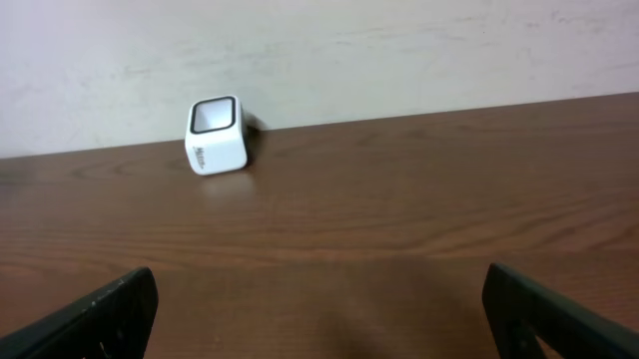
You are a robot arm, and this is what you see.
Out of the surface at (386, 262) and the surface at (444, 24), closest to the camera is the surface at (386, 262).
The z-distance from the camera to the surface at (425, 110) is 58 cm.
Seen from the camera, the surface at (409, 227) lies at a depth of 34 cm.
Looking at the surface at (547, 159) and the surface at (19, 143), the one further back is the surface at (19, 143).
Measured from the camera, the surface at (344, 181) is 43 cm away.
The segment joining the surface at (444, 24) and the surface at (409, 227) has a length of 35 cm.
